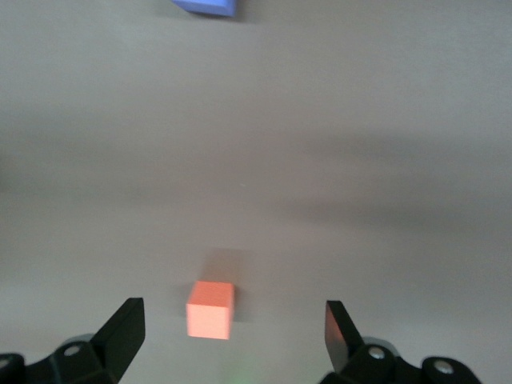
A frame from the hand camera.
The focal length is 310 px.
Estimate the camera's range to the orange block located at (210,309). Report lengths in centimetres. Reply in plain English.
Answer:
Looking through the camera, the orange block located at (210,309) is about 46.5 cm away.
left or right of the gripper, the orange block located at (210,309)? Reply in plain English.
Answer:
Aligning the TCP with the orange block located at (210,309) requires a shift to the left.
